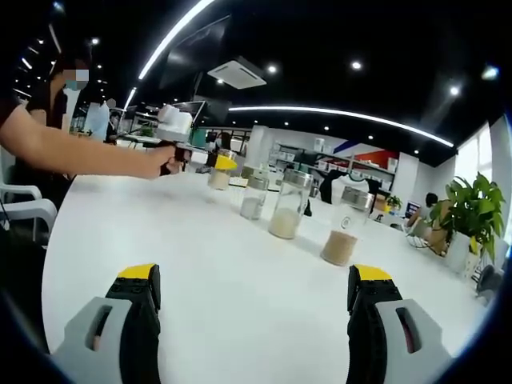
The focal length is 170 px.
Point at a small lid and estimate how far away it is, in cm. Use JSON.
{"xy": [301, 179], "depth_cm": 27.4}
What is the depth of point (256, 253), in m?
0.221
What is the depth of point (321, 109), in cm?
338.6
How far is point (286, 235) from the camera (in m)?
0.290
